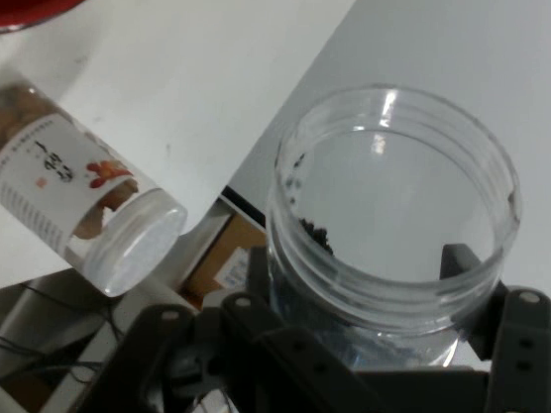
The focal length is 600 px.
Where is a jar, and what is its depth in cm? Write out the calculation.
Position in the image: (100, 213)
Opposite edges: (28, 227), (101, 142)
Size in pixels = sqrt((101 - 28)**2 + (227 - 142)**2) = 112 px
Real size ~ 6.1 cm
Distance from the camera = focal length * real size / size in pixels = 600 * 6.1 / 112 = 32.7 cm
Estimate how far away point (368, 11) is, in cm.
105.6
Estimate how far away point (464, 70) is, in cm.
102.5
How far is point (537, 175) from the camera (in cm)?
102.4
